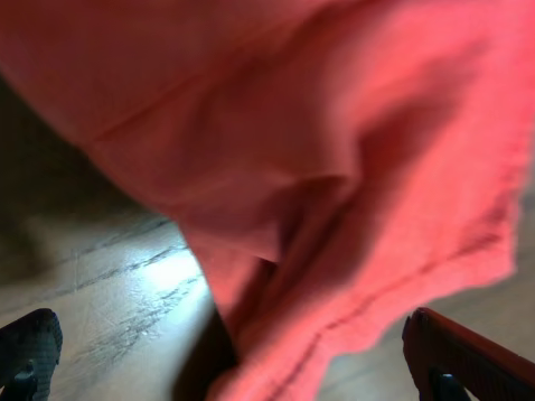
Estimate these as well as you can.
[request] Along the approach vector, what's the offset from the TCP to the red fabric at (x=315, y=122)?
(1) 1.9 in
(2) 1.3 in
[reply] 2
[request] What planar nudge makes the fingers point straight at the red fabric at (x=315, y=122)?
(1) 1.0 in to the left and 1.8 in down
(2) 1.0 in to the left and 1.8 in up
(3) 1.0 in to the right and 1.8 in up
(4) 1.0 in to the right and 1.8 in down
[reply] 3
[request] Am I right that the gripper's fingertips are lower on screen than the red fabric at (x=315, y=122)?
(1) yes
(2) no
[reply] 1
